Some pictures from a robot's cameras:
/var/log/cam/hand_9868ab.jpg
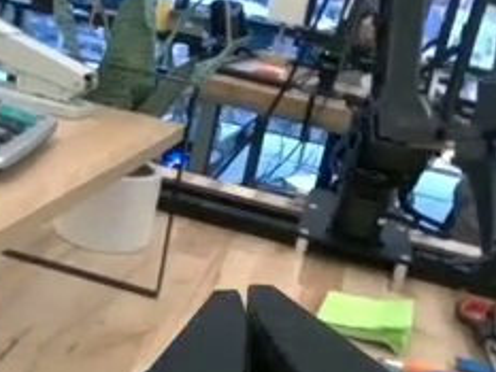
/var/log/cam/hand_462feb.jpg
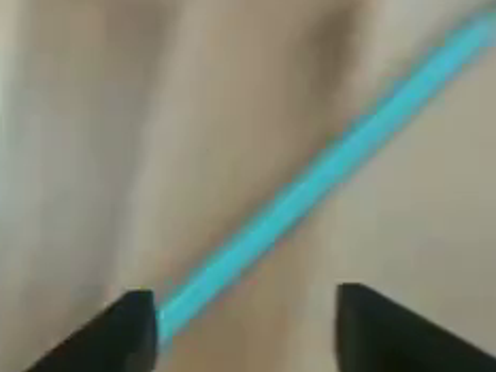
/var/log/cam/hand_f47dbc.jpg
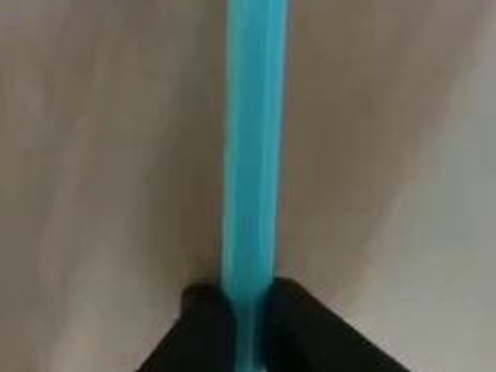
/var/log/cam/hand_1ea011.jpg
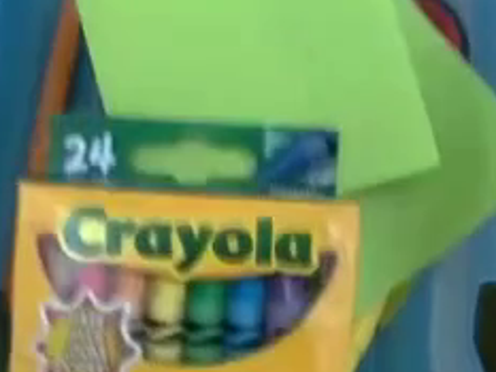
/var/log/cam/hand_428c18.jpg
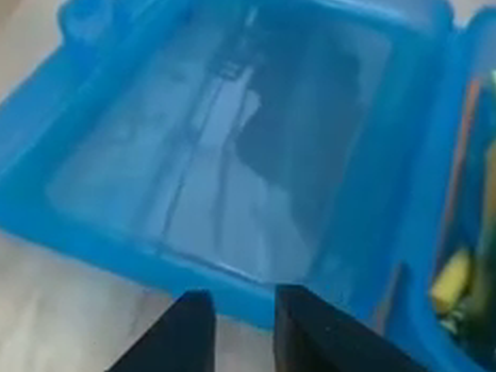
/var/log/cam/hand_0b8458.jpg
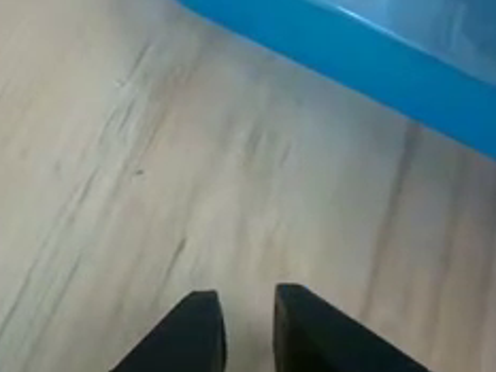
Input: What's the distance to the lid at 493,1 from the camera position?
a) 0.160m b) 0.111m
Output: a
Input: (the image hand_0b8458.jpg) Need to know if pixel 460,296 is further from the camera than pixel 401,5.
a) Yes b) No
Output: b
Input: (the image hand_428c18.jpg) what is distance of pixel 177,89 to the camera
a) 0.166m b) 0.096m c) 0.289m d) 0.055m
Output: c
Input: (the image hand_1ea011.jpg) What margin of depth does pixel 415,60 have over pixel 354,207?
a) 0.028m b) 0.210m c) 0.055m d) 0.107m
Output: a
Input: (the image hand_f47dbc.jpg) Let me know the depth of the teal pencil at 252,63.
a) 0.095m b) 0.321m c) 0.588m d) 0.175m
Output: a
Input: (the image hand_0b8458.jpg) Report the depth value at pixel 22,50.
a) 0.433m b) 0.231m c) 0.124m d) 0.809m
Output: c
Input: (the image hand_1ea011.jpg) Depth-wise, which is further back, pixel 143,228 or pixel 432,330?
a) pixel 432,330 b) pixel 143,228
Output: a
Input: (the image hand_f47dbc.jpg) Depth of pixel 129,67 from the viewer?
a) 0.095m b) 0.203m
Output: a
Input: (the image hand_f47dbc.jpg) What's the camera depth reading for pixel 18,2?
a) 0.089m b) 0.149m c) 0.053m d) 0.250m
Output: a
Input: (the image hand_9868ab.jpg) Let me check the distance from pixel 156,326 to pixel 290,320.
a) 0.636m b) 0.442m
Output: b
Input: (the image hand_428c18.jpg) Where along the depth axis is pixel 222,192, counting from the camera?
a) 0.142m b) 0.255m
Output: b
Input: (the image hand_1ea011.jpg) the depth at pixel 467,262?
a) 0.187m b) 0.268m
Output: a
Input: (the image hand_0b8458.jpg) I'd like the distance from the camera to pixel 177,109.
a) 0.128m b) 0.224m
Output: a
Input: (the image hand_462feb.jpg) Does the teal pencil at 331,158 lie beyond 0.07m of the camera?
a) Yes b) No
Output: a
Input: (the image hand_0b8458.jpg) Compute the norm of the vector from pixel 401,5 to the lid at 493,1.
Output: 0.023m
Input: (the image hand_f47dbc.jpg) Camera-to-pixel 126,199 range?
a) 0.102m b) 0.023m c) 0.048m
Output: a
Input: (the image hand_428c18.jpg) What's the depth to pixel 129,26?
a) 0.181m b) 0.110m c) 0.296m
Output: c
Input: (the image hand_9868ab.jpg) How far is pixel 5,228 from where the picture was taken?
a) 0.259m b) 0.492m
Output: a
